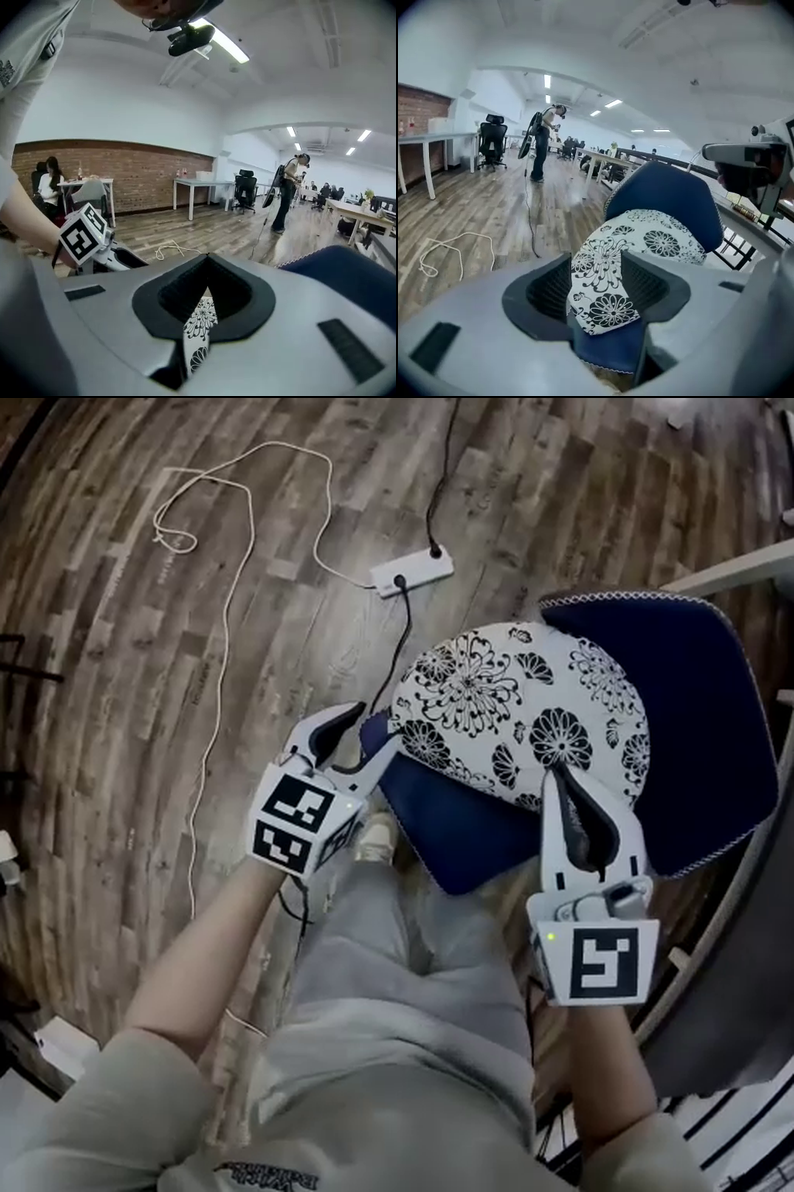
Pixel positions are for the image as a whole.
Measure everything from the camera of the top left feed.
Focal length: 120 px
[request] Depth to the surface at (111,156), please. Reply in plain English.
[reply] 187 centimeters from the camera.
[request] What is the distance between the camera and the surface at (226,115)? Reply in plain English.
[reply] 286 centimeters, roughly.
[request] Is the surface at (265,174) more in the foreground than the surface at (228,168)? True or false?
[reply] false
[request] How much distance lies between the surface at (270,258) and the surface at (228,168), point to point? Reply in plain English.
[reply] About 310 centimeters.
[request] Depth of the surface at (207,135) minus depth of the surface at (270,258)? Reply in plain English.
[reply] The surface at (207,135) is 165 centimeters farther back.
